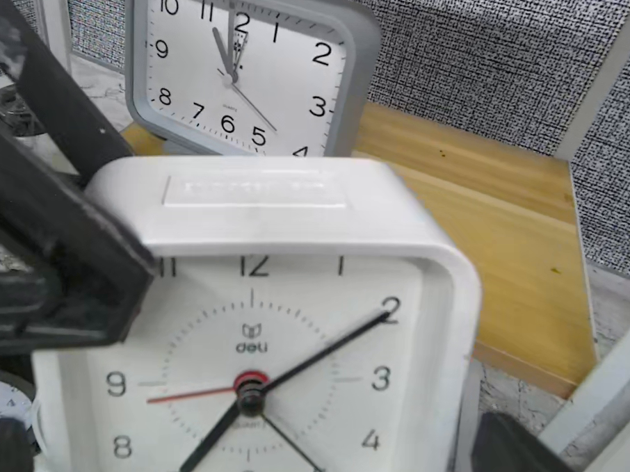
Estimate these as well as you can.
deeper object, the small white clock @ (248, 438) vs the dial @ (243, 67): dial
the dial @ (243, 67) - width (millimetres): 82
